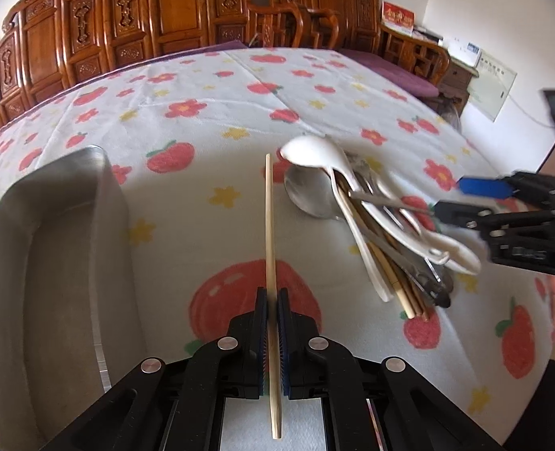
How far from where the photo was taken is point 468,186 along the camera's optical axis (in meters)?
0.18

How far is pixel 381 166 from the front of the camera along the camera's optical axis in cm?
23.8

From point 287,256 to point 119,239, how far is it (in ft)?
0.37

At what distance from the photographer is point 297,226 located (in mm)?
181

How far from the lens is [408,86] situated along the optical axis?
31.47 inches

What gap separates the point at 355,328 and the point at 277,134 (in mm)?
203

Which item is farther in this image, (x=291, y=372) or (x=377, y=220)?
(x=377, y=220)

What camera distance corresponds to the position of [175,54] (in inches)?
32.50

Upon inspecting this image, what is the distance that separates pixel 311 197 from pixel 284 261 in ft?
0.18

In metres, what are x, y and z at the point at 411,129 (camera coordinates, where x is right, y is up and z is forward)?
(0.201, 0.146, 0.312)

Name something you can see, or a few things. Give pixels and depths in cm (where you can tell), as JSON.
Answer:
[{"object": "metal tray", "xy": [52, 249]}, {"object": "single wooden chopstick", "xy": [269, 217], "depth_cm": 16.2}]

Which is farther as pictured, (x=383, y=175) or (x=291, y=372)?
(x=383, y=175)

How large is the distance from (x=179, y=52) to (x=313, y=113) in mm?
1003

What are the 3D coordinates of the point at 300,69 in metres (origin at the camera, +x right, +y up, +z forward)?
(0.047, 0.306, 0.413)

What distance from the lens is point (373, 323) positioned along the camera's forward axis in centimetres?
14.0

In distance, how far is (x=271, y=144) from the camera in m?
0.24

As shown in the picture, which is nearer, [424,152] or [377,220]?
[377,220]

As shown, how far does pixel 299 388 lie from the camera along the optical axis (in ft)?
0.20
